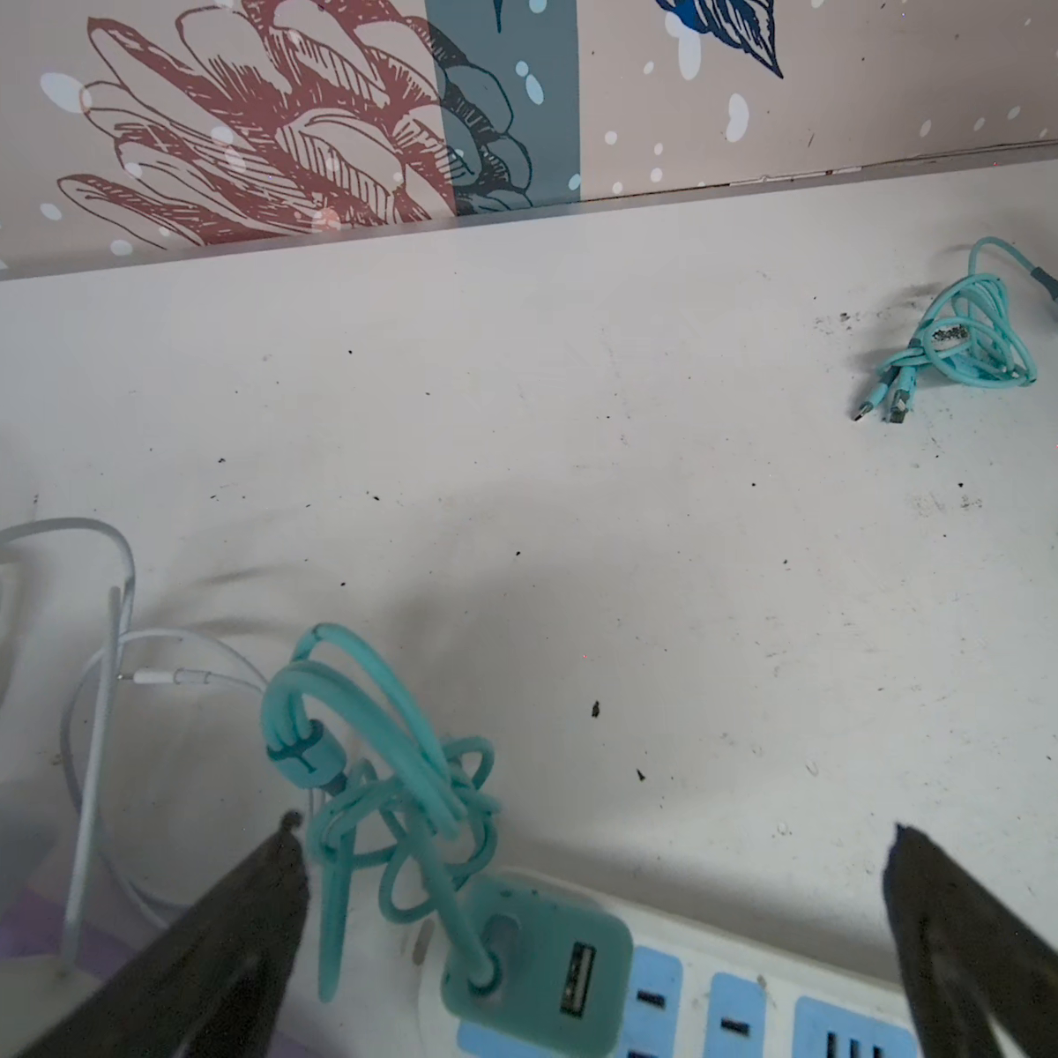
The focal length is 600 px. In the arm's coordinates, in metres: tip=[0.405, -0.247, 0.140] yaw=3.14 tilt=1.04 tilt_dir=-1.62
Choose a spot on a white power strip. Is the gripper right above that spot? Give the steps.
White power strip: pixel (726, 997)
Going straight down, the gripper lands at: (562, 891)
Gap right in the picture ≈ 0.045 m
Gap up in the picture ≈ -0.025 m
Picture right, in the arm's axes = (cos(yaw), sin(yaw)) = (cos(3.14), sin(3.14)) = (-1.000, 0.002)
Picture up, in the arm's axes = (-sin(yaw), cos(yaw)) = (-0.002, -1.000)
Move = gap right × picture right + gap up × picture up = 0.045 × (-1.000, 0.002) + (-0.025) × (-0.002, -1.000) = (-0.045, 0.025) m
New position = tip + move = (0.405, -0.247) + (-0.045, 0.025) = (0.360, -0.222) m
Distance to move = √((-0.045)² + 0.025²) = 0.051 m
Lined up (within 0.02 m)? 0.051 ≥ 0.02, so no
